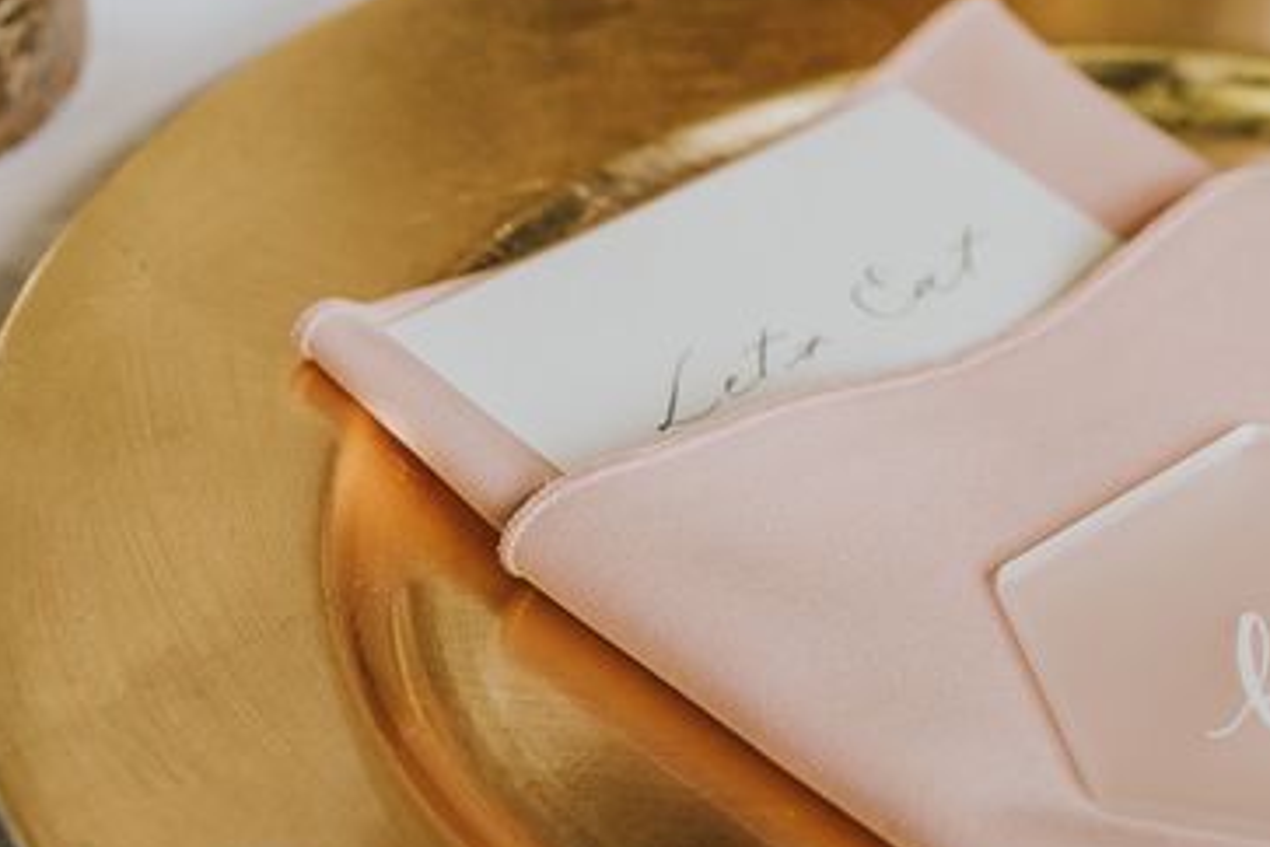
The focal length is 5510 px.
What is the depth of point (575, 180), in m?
0.787
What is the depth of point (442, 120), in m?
0.794
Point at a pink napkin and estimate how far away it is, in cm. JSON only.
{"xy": [921, 64], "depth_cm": 79.7}
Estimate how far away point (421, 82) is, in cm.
80.1
